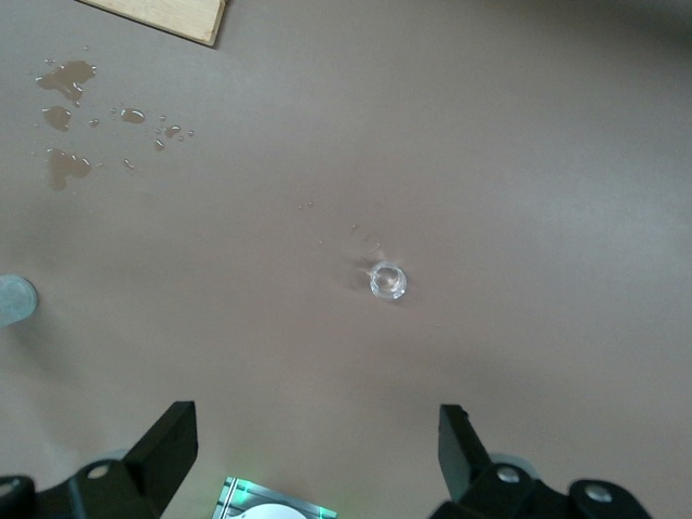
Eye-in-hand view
Which is nearer in depth, the spot at pixel 442,158 or the spot at pixel 79,466? Answer in a sentence.
=> Of the spot at pixel 442,158 and the spot at pixel 79,466, the one in front from the camera's view is the spot at pixel 442,158.
Estimate the distance that separates the spot at pixel 277,468 and the spot at pixel 596,276. Answer in a sentence.
=> The estimated distance from the spot at pixel 596,276 to the spot at pixel 277,468 is 59.0 centimetres.
Distance from the spot at pixel 265,169 to the spot at pixel 442,158? Answer in a sentence.
=> The real-world distance between the spot at pixel 442,158 and the spot at pixel 265,169 is approximately 25.6 centimetres.
The spot at pixel 277,468 — depth? Answer in a sentence.
=> The camera is separated from the spot at pixel 277,468 by 68.9 centimetres.
depth from camera for the spot at pixel 383,266
Answer in a sentence.
=> The range from the camera to the spot at pixel 383,266 is 62.9 centimetres.
Tell me how far into the scene the spot at pixel 610,131 sits, measured from the camera. Answer in a sentence.
=> Seen from the camera, the spot at pixel 610,131 lies at a depth of 59.0 centimetres.
